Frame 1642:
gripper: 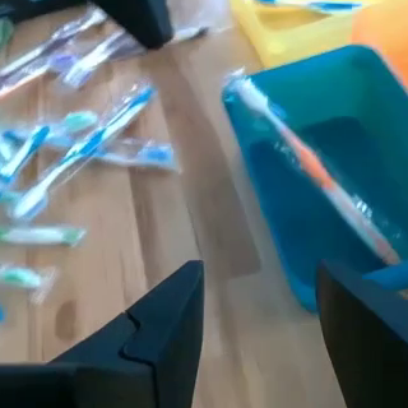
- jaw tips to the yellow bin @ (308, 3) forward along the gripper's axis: 41.2 cm.
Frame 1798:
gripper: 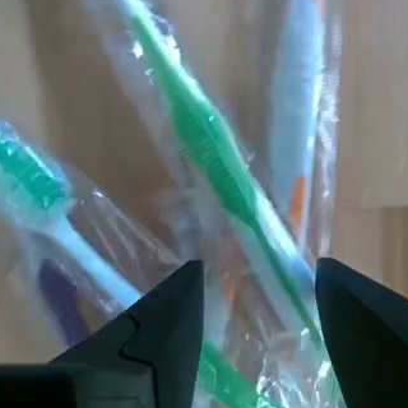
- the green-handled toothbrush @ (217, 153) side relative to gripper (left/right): Left.
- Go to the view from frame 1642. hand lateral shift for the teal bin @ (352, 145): Right by 9.5 cm.
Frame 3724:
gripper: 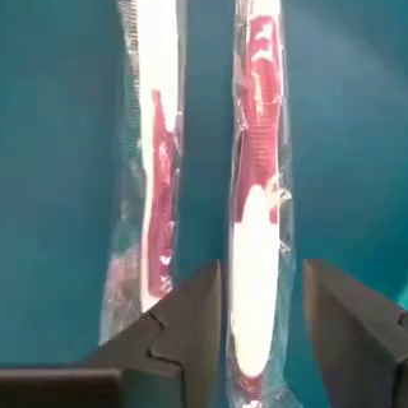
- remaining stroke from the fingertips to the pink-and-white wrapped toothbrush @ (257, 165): 1.7 cm.
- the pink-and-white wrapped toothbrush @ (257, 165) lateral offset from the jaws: Left by 0.3 cm.
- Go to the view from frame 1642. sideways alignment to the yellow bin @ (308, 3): Right by 7.9 cm.
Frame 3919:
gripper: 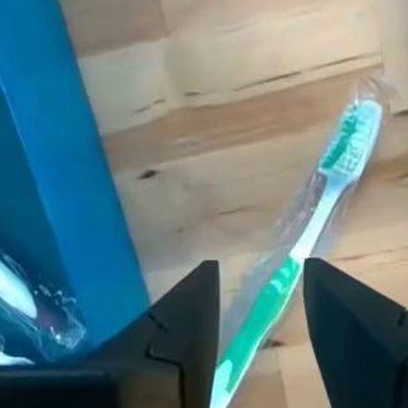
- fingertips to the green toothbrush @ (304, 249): 5.8 cm.
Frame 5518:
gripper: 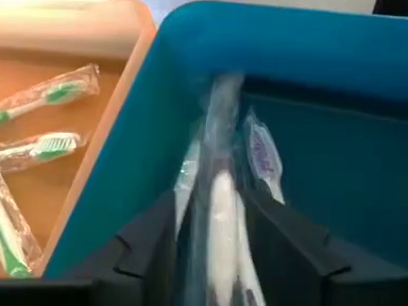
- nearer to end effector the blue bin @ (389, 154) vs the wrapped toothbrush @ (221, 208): The wrapped toothbrush.
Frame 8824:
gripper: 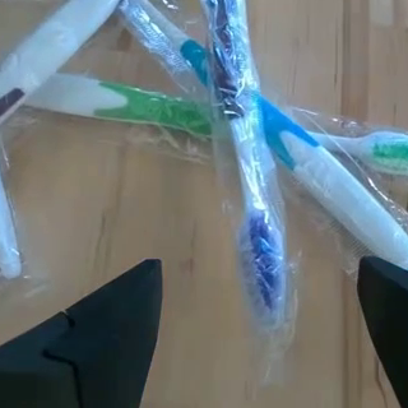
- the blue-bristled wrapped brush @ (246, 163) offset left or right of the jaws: Left by 0.5 cm.
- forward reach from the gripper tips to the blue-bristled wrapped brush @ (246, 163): 3.1 cm.
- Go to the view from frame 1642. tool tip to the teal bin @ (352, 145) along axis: 25.0 cm.
